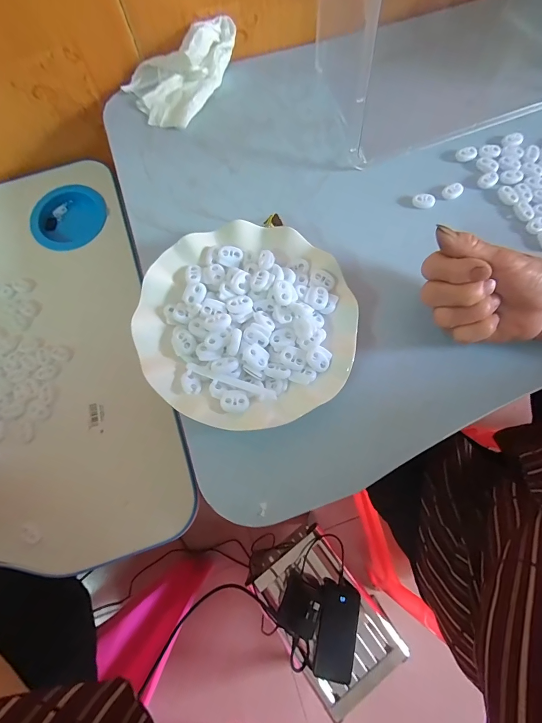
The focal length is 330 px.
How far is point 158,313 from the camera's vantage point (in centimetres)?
28.2

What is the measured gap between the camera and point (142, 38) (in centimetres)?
34.9

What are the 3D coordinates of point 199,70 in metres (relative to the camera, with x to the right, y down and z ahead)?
(-0.079, -0.324, 0.365)

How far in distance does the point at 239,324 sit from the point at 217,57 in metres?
0.320

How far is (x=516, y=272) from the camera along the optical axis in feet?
0.800

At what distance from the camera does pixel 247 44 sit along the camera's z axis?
1.250ft

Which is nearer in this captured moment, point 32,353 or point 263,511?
point 263,511

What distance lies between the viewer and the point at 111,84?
1.228 feet

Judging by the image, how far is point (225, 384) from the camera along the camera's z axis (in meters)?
0.261

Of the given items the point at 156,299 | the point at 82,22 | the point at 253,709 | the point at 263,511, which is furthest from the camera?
the point at 253,709

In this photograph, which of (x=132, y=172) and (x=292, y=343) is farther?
(x=132, y=172)

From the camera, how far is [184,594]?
2.291 ft

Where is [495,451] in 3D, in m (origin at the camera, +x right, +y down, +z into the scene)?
(0.308, 0.122, 0.454)

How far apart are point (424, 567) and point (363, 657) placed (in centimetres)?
45.5

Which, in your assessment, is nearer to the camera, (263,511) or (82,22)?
(263,511)

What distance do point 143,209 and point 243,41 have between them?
24.1 cm

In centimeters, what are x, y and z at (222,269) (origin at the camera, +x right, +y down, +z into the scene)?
(-4.3, -8.2, 29.0)

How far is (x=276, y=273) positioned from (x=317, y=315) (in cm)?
5.0

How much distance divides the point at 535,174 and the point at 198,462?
17.26 inches

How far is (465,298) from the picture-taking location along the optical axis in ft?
0.811

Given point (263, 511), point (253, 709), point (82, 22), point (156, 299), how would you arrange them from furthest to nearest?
point (253, 709) > point (82, 22) > point (156, 299) > point (263, 511)

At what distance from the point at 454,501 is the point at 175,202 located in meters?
0.461

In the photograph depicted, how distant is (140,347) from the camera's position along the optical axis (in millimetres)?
270
